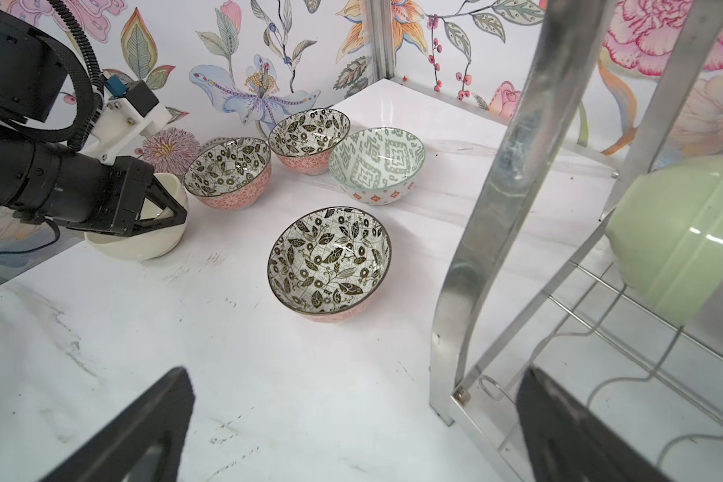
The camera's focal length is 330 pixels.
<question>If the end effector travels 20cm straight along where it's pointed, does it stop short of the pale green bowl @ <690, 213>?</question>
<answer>no</answer>
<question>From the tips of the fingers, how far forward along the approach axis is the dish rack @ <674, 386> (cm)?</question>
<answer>Looks like 9.6cm.</answer>
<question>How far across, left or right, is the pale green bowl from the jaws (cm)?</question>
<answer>About 20.8cm to the right, I think.</answer>
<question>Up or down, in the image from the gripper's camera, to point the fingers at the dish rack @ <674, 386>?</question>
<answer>Down, as the camera sees it.</answer>
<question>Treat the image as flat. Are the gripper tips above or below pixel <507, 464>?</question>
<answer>The gripper tips appear above pixel <507, 464> in the image.</answer>
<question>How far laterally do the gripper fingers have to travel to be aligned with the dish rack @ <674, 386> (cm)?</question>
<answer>Something like 24.0cm to the right.</answer>
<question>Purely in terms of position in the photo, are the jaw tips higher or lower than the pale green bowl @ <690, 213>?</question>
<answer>In the photo, the jaw tips appear lower than the pale green bowl @ <690, 213>.</answer>
